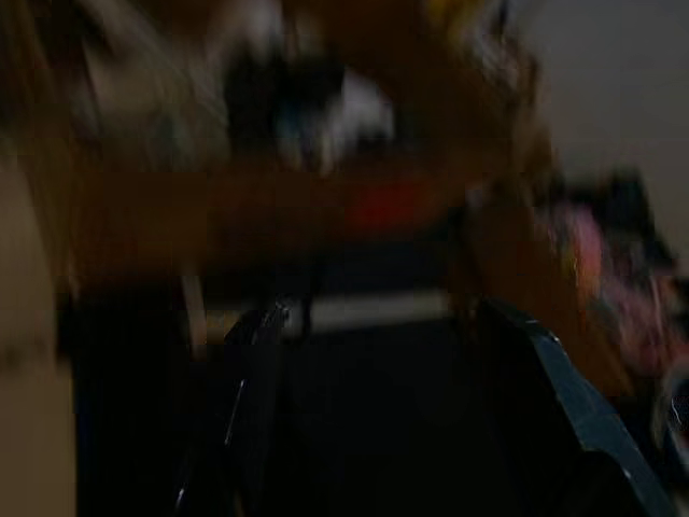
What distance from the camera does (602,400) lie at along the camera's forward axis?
71 millimetres

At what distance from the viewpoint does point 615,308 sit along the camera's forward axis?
95.2cm

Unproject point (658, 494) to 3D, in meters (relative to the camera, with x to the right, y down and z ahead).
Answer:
(0.041, 0.031, 0.058)

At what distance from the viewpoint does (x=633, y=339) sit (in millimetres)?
929

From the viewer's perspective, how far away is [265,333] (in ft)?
0.31

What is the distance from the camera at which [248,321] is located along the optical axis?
0.09 m

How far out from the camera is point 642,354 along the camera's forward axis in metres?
0.91

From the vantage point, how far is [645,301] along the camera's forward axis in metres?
0.96

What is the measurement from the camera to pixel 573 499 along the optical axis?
6.3cm

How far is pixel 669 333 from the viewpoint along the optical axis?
2.992ft

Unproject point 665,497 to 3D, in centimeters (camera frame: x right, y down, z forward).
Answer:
(4.2, 3.2, 5.8)
